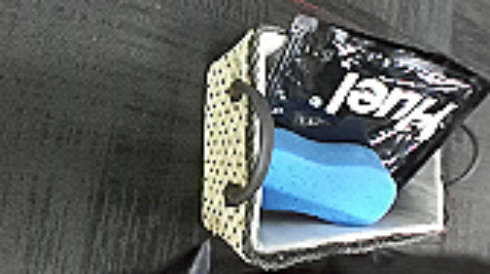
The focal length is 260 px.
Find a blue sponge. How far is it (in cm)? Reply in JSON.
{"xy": [328, 182], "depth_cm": 37.3}
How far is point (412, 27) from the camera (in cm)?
71.9
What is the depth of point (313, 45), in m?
0.33
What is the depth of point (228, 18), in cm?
48.6
